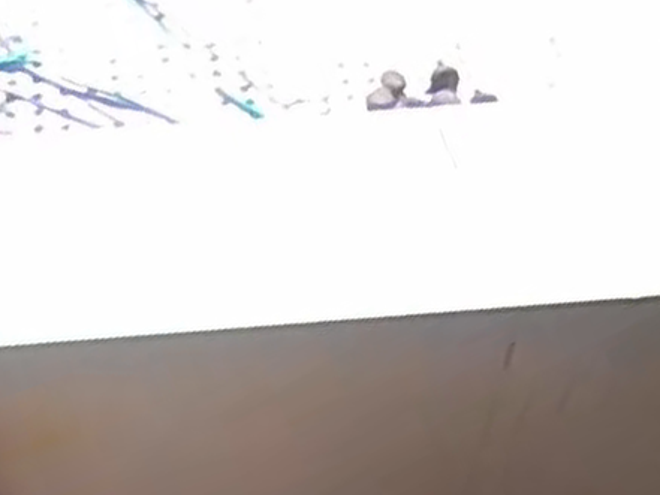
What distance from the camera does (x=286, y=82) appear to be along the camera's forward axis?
838mm

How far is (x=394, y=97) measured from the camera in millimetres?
822

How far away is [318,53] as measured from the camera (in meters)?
0.867

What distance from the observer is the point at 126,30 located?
2.831 ft

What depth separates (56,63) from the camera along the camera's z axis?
82.2 centimetres

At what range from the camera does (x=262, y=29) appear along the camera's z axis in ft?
2.874

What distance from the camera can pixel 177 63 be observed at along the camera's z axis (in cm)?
84.2
